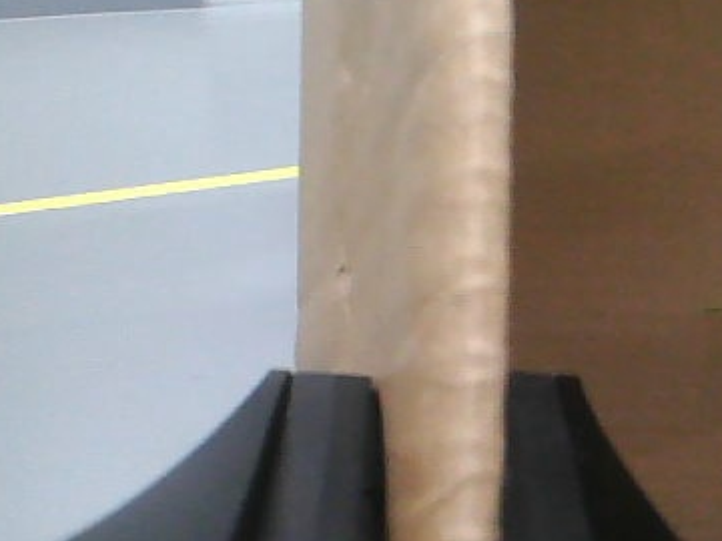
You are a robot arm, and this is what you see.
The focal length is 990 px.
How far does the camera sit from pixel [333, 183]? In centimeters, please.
Roughly 16.2 centimeters.
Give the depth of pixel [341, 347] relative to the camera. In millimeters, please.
Roughly 133 millimeters.
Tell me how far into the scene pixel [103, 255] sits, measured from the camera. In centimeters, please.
Roughly 216.3 centimeters.
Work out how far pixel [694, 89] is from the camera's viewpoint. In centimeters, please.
Roughly 33.0 centimeters.
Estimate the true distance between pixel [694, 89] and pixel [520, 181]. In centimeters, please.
Roughly 6.7 centimeters.
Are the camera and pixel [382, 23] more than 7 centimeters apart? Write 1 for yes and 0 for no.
1
